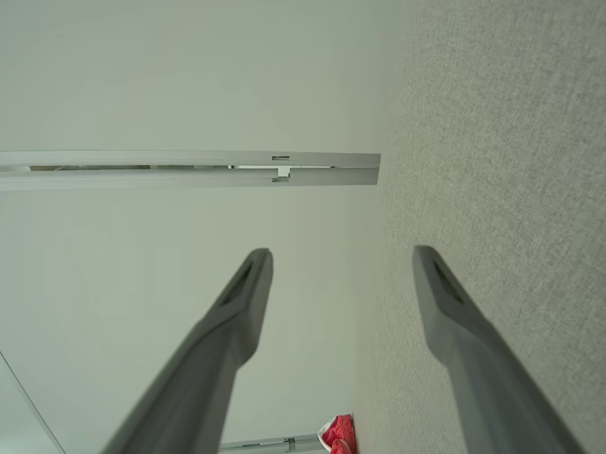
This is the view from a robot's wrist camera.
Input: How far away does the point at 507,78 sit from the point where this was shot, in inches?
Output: 6.8 in from the camera.
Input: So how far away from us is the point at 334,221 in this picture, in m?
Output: Approximately 0.842 m.
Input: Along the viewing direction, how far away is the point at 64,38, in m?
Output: Roughly 0.625 m from the viewpoint.
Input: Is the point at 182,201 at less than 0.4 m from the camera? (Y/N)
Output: N
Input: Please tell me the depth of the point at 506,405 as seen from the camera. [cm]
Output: 6.0 cm or so.
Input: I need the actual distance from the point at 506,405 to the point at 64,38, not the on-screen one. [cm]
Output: Just about 80.4 cm.
